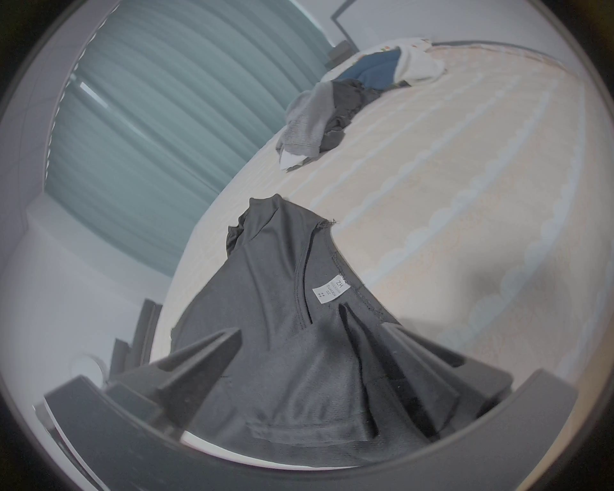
Operator: Any idea how far point (409, 298) is from point (196, 136) (inches)? No need to be exact.
Robot: about 70 inches
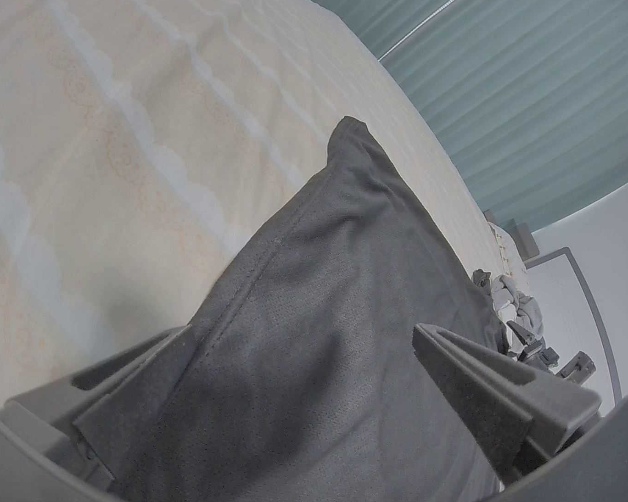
Operator: Any idea how far point (438, 45) is from point (110, 288) (inches)? No need to be exact.
Robot: about 67 inches
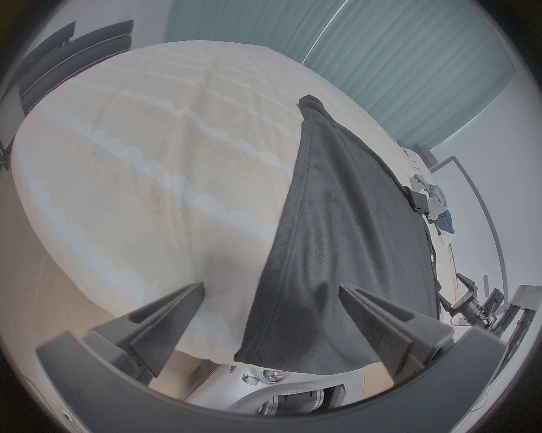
Operator: Any idea how far point (329, 178) is from point (310, 236) (inches)? No need to be exact.
Robot: about 4 inches
